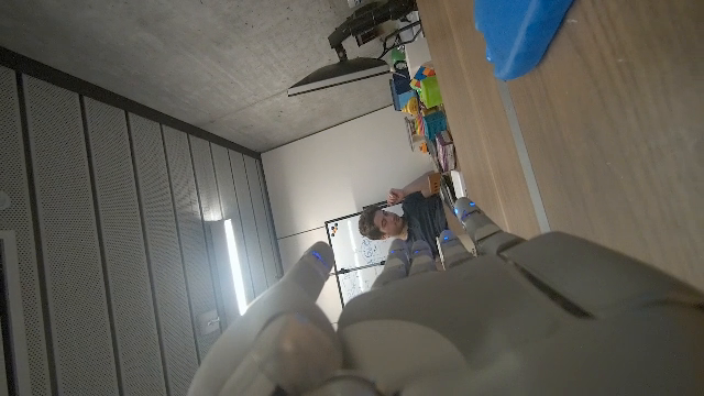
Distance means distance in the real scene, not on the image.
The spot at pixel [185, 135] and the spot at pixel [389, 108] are 1.73m apart.
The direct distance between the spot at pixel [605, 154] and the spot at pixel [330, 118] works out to 2.35m.
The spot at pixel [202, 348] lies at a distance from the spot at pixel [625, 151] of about 1.96m.
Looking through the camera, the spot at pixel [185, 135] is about 1.79m away.
